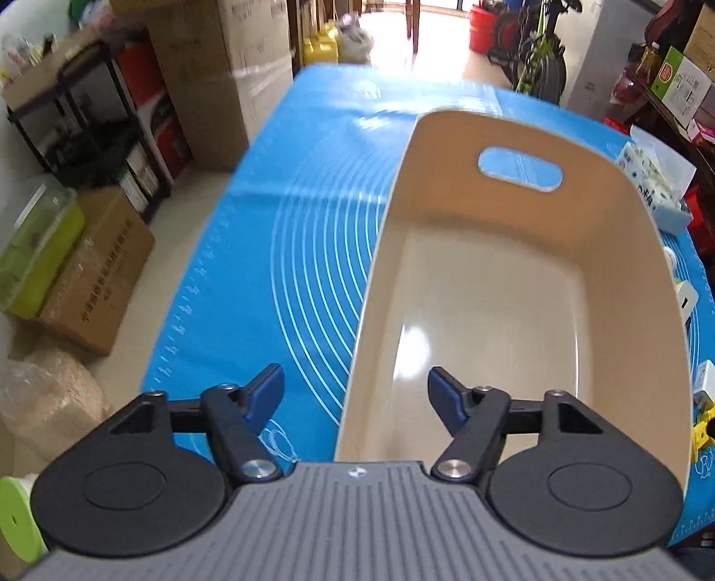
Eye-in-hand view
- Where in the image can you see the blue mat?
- x=286, y=267
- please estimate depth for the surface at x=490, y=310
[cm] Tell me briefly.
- 27.7 centimetres from the camera.
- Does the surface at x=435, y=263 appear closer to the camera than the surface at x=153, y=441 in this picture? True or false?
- false
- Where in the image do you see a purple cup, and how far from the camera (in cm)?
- This photo doesn't show any purple cup.
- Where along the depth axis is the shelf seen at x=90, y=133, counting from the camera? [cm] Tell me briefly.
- 61.8 centimetres from the camera.
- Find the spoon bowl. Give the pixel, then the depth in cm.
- I don't see the spoon bowl anywhere in the frame.
